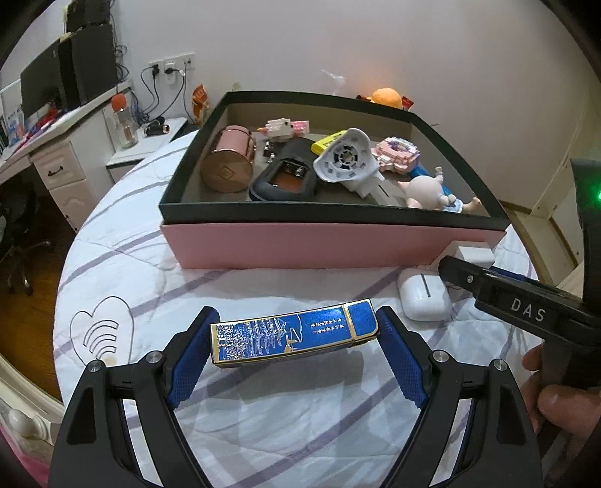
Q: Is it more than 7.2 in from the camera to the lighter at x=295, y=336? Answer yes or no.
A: No
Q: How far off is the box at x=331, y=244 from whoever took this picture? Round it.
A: 6 in
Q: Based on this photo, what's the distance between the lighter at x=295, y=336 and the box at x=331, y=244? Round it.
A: 3 in
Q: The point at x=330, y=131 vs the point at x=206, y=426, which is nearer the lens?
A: The point at x=206, y=426
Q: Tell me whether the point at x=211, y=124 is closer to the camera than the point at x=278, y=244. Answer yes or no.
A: No
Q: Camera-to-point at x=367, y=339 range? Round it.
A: 4 in
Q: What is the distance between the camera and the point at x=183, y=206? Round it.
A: 5 in
